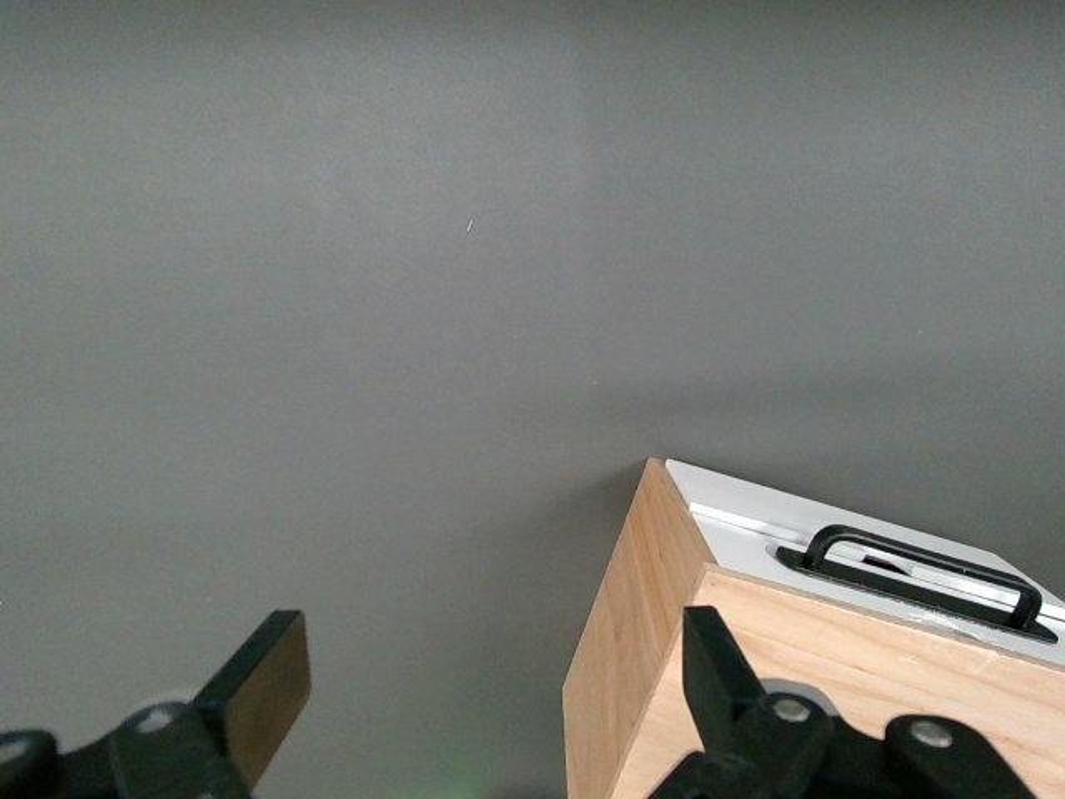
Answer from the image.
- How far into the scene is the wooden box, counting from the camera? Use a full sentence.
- From the viewpoint of this photo, the wooden box is 42.6cm away.
